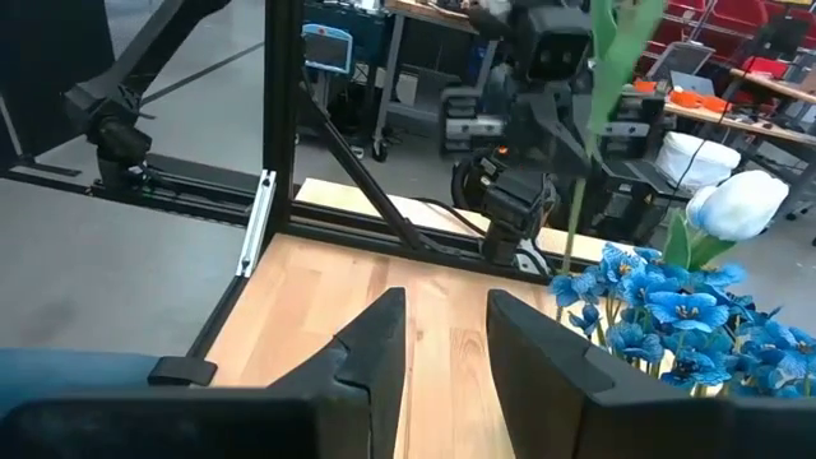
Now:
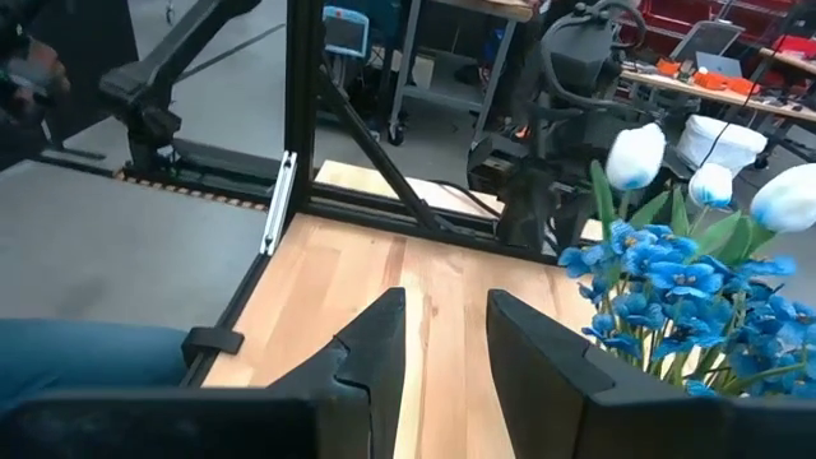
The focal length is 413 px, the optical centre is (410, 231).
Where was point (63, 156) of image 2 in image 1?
[34, 172]
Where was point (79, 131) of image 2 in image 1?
[53, 148]
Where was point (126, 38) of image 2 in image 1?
[104, 53]
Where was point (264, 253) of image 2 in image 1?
[241, 275]
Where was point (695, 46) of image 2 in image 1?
[670, 66]
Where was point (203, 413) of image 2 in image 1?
on the gripper
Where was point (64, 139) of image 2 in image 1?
[36, 155]
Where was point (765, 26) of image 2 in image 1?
[734, 47]
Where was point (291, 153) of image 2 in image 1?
[270, 172]
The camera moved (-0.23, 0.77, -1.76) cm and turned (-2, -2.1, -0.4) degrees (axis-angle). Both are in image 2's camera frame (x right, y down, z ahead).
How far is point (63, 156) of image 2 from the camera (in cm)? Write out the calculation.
Match in image 1: (34, 172)
Lens distortion: small
With the camera's turn undone = (34, 172) rotated by (2, 2.1, 0.4) degrees = (59, 157)
Shift in x = 59 - 63 = -4 px, too small to triangulate
Depth: about 205.2 cm
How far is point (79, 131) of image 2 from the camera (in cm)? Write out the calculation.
Match in image 1: (53, 148)
Lens distortion: small
With the camera's turn undone = (53, 148) rotated by (2, 2.1, 0.4) degrees = (77, 133)
Shift in x = 77 - 79 = -2 px, too small to triangulate
Depth: about 225.4 cm
